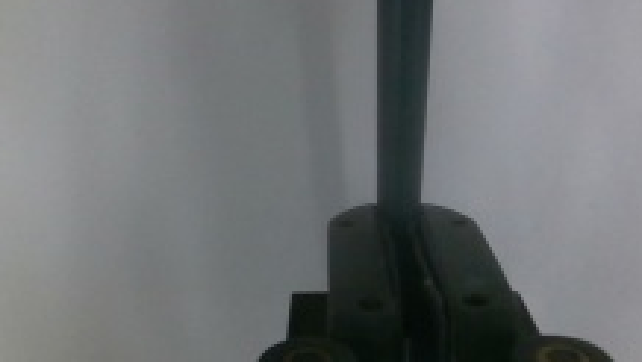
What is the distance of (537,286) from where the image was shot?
147 millimetres

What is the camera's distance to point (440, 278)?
80 millimetres

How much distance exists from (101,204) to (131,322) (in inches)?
1.23

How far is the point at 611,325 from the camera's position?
143mm

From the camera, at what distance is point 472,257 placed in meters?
0.085

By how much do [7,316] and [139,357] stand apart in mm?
36

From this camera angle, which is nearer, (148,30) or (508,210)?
(508,210)

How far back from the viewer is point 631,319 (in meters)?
0.143

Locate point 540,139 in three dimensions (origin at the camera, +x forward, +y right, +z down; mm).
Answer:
(156, 54, -10)

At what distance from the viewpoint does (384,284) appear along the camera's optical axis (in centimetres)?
7.9

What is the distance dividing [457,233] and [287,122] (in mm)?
81

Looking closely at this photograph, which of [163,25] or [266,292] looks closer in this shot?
[266,292]

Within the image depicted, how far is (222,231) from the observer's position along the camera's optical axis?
15.9 cm

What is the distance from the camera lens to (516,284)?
0.148 metres

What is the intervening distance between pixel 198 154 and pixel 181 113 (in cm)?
1.2

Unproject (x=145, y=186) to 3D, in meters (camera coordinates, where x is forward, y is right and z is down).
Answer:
(0.164, -0.044, 0.002)

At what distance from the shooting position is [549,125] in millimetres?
156

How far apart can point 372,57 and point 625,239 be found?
76mm

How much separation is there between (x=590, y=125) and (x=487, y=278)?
92 mm

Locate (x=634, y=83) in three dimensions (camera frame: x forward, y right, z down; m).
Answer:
(0.156, 0.077, -0.024)
